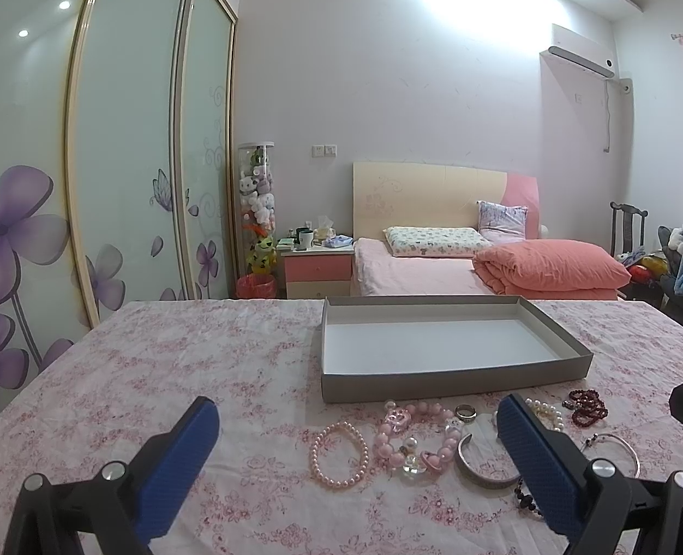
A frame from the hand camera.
Q: Depth of pixel (343, 81) from the viewer? No need to be exact.
A: Estimated at 2.1 meters.
Q: Which is nearest the camera out of pixel (391, 442) and pixel (183, 157)?
A: Pixel (391, 442), it seems.
Q: What's the distance from my viewpoint to pixel (101, 396)? No need to be exact.
A: It's 0.3 meters away.
